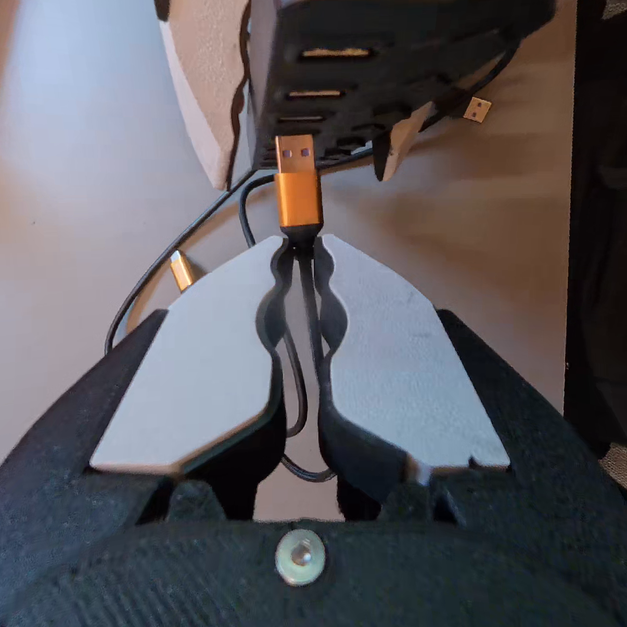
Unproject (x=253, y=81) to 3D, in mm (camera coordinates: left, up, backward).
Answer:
(18, 68, -115)

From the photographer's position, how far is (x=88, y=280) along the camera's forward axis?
0.265 metres

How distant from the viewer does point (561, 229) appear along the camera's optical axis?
0.901 feet

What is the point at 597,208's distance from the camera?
0.265 metres

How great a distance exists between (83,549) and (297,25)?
7.7cm

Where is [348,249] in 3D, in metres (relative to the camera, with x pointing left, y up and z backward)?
(-0.010, 0.019, -0.116)

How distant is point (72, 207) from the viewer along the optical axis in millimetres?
252

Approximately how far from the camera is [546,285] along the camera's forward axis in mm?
284

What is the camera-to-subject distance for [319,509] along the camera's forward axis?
32.0 cm

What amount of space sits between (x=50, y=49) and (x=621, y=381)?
1.338ft

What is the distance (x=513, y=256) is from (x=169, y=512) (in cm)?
27.3

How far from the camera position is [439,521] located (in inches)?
2.59

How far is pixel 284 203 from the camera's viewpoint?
13.2 cm

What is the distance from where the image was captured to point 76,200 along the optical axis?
251 mm

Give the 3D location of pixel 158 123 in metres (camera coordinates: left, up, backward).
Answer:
(0.094, 0.117, -0.242)
